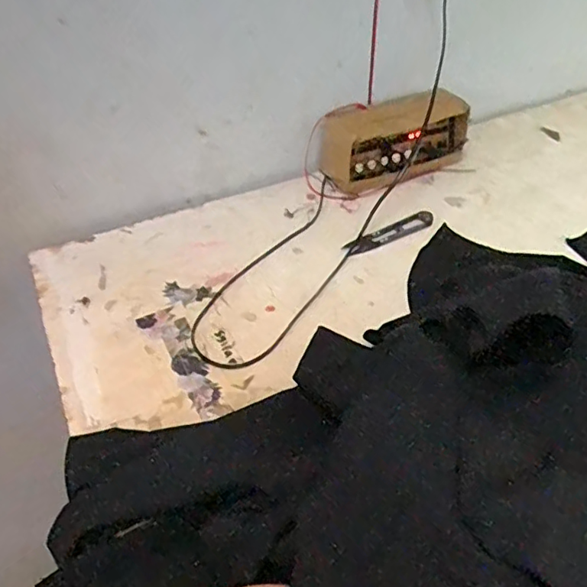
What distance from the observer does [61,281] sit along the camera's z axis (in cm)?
59.0

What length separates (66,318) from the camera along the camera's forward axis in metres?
0.560

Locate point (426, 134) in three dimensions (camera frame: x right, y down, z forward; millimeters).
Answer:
(169, -203, 717)

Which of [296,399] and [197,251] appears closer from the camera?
[296,399]

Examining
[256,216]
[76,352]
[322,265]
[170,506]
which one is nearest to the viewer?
[170,506]

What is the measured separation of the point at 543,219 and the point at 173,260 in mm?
420

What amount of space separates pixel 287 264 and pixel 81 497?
301 mm

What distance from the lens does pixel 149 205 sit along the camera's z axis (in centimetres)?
69.5

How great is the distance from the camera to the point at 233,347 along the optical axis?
1.709ft

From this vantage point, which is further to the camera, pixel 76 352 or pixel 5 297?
pixel 5 297

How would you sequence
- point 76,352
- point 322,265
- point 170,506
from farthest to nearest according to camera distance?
point 322,265 → point 76,352 → point 170,506

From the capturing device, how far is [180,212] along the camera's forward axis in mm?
674

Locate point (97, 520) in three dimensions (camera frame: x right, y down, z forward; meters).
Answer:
(-0.139, 0.161, 0.399)

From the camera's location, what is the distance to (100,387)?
1.610 ft

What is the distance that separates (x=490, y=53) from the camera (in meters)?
0.772

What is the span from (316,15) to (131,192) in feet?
0.978

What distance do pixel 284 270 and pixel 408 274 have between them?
0.424 ft

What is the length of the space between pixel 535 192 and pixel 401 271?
23.4 cm

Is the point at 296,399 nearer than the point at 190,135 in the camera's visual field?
Yes

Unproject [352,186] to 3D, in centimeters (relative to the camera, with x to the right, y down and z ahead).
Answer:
(7.3, -13.3, 69.5)

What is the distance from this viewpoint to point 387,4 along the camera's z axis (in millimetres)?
651

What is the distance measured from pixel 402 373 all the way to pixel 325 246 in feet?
0.708

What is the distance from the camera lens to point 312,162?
723 mm
